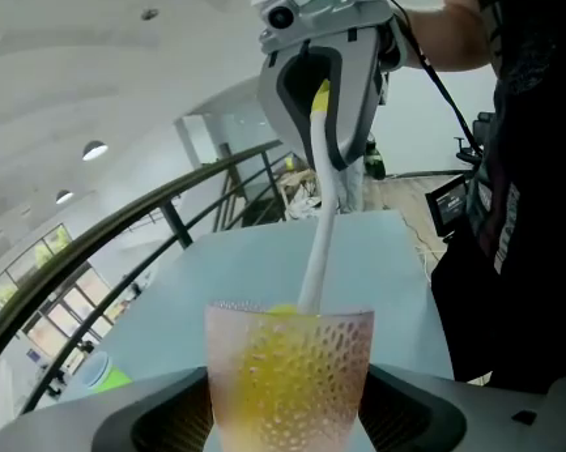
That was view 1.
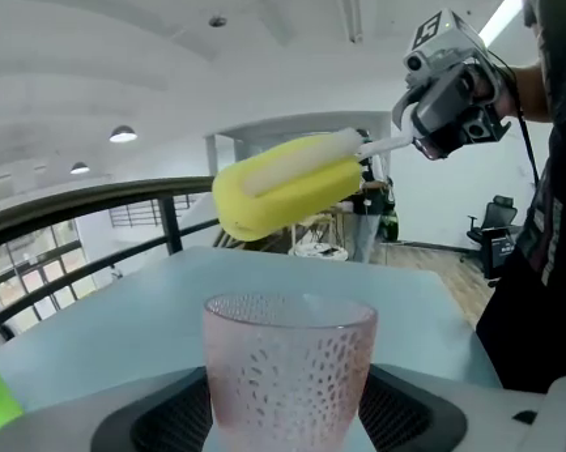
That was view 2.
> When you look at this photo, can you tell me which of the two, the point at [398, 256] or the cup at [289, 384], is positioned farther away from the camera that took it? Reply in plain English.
In terms of distance to the camera, between the point at [398, 256] and the cup at [289, 384] the larger belongs to the point at [398, 256].
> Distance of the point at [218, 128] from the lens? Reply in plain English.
As far as I can tell, the point at [218, 128] is 401 centimetres from the camera.
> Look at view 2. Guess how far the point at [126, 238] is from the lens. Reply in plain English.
The image puts the point at [126, 238] at a depth of 476 centimetres.
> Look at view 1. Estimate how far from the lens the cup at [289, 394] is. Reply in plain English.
The distance between the lens and the cup at [289, 394] is 5 centimetres.
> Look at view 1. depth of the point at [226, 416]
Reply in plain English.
Seen from the camera, the point at [226, 416] lies at a depth of 5 centimetres.
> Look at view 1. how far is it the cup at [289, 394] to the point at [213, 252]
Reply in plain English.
The point at [213, 252] lies at a distance from the cup at [289, 394] of about 69 centimetres.
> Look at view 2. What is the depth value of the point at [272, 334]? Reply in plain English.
Measured from the camera, the point at [272, 334] is 5 centimetres away.
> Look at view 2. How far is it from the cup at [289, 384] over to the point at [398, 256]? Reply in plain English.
From the cup at [289, 384] to the point at [398, 256] it is 326 centimetres.
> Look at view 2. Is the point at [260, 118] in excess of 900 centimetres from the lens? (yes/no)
No.
